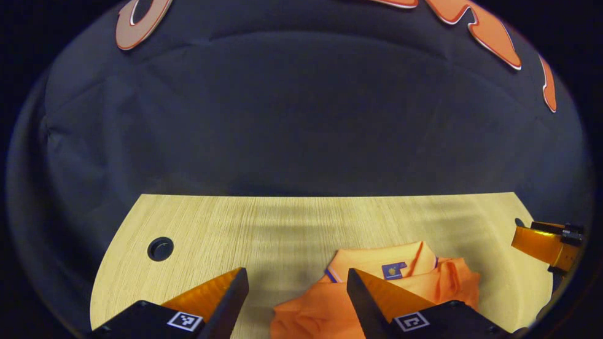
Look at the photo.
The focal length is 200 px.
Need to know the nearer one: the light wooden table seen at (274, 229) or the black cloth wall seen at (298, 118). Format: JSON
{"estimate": "black cloth wall"}
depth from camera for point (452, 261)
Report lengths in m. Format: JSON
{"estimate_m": 0.22}
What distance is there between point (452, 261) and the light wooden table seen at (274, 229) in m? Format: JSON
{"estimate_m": 0.32}
